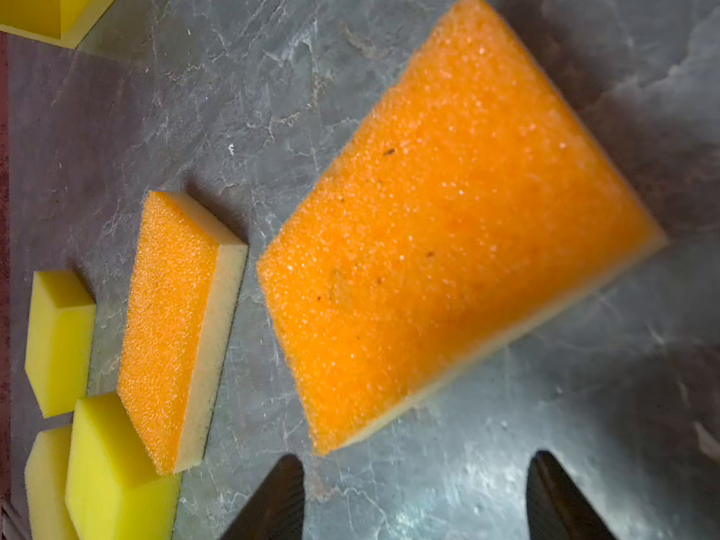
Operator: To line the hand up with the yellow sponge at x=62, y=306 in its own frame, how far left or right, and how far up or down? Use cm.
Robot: It's 25.1 cm left and 10.9 cm down in the gripper's frame.
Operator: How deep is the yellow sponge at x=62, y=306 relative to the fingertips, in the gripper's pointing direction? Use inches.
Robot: Around 8.3 in forward.
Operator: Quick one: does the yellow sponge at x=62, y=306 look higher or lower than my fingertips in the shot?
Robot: In the shot, the yellow sponge at x=62, y=306 appears higher than the fingertips.
